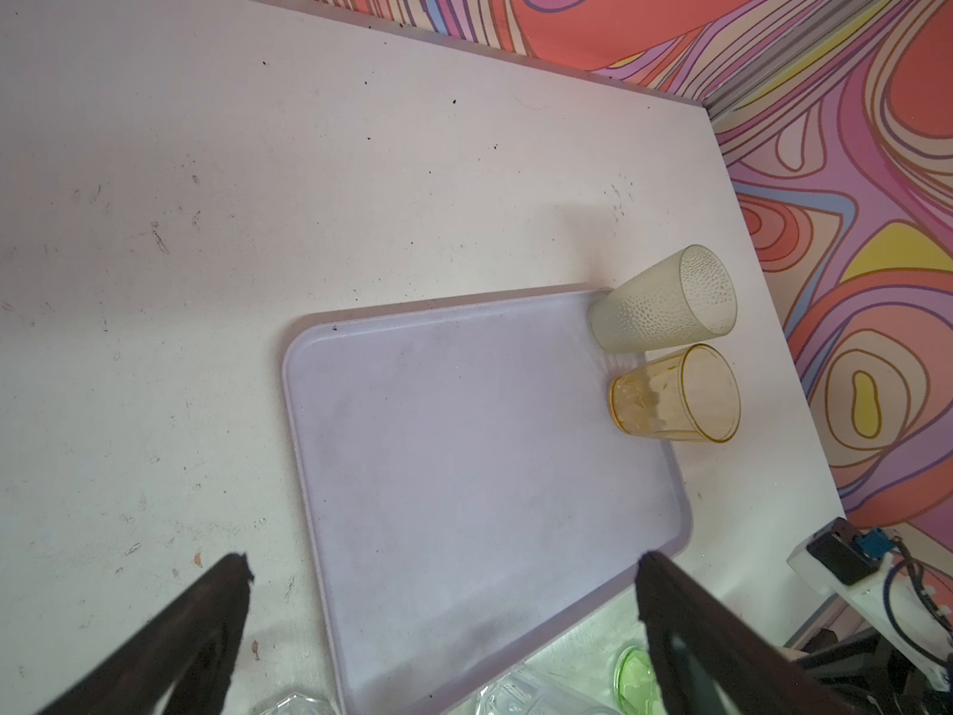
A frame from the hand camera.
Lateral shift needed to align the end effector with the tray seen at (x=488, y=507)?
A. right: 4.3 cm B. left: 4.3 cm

A

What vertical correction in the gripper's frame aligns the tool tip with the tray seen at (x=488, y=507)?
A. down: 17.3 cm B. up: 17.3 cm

A

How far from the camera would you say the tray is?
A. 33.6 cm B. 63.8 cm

A

